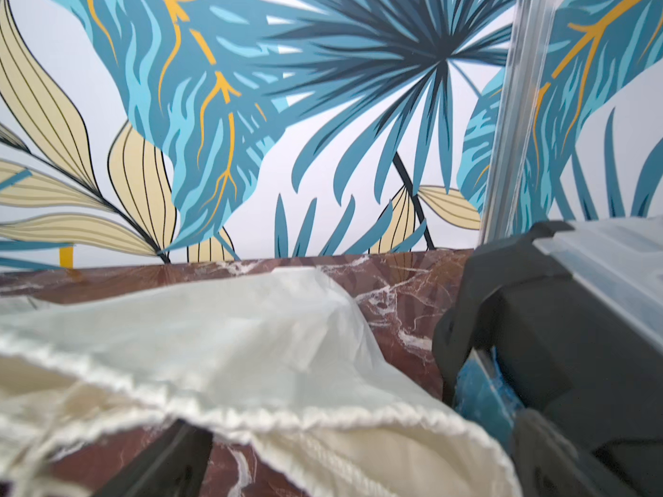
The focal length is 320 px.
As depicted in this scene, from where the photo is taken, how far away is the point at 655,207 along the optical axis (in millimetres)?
259

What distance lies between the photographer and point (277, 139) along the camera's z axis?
0.471 meters

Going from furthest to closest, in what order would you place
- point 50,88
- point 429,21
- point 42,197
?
point 42,197, point 50,88, point 429,21

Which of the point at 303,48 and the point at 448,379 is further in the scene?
the point at 303,48

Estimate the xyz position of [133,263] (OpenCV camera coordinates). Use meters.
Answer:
(-0.316, 0.023, 0.548)

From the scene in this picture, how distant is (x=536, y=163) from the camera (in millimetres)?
422

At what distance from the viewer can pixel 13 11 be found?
0.406m

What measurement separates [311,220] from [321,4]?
27.4 centimetres

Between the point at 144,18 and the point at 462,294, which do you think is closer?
the point at 462,294

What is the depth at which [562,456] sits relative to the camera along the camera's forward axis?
7.0 centimetres

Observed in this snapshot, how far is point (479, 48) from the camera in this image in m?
0.419

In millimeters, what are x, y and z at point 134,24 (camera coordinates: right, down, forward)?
(-239, -257, 412)

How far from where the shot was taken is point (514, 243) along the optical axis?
16.9 cm

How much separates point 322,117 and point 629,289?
41.1 cm

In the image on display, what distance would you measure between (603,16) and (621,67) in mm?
60

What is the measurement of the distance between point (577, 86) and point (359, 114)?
0.269 m

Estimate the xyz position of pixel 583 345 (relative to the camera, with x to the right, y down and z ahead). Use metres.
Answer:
(0.094, 0.034, 0.111)

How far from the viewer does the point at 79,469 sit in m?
0.274

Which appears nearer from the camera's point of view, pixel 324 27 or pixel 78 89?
pixel 324 27

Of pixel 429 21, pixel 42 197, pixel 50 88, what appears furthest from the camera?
pixel 42 197

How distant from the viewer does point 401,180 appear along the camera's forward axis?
49.8 centimetres

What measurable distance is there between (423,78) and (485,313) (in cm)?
38.2

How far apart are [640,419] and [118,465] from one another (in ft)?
1.117
